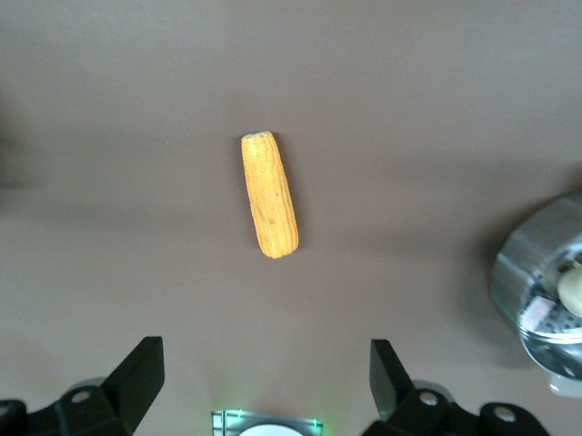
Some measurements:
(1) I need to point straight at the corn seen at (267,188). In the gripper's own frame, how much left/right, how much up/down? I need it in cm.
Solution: left: 1.6, up: 6.7
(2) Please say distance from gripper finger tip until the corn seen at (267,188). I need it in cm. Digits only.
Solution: 25.7
